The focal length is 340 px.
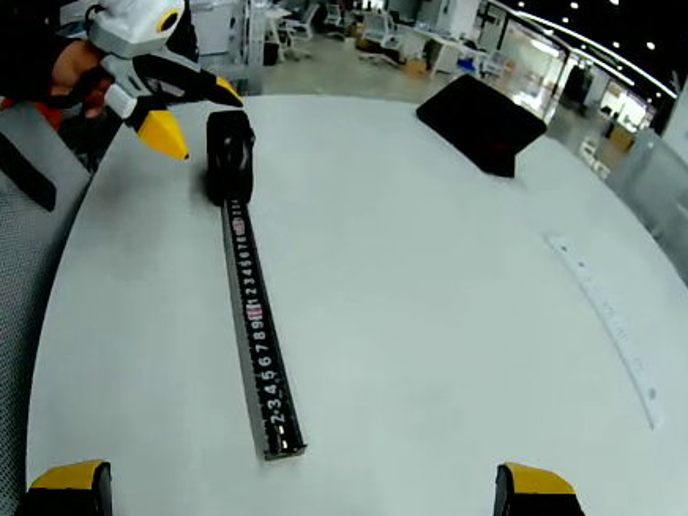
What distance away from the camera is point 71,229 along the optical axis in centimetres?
27.8

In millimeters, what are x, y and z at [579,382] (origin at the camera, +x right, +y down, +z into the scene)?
(242, 112, 258)

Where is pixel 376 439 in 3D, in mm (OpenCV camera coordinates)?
(24, 118, 196)

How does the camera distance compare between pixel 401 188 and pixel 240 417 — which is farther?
pixel 401 188

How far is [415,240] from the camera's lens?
34.3 centimetres

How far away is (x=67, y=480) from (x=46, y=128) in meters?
0.425

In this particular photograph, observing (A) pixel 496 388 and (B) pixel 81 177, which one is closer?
(A) pixel 496 388

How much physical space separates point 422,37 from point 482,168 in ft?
14.586

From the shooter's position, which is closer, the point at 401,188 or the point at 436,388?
the point at 436,388

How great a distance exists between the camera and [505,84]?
4.269 meters

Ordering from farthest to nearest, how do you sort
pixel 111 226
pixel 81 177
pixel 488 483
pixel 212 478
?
pixel 81 177 → pixel 111 226 → pixel 488 483 → pixel 212 478

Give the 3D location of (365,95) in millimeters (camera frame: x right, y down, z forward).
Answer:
(228, -1501, 2828)

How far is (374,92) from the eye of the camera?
2.944 metres

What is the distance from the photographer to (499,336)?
276 millimetres

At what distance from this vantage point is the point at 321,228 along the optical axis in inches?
12.97

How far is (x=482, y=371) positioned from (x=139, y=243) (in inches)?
13.01

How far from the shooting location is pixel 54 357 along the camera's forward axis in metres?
0.179

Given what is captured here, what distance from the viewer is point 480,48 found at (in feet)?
13.827

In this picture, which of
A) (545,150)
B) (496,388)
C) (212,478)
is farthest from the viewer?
(545,150)

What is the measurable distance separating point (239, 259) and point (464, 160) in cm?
41.7

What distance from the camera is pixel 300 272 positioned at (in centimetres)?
28.5

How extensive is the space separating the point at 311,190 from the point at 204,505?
1.055 feet

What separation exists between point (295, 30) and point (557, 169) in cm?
489.3
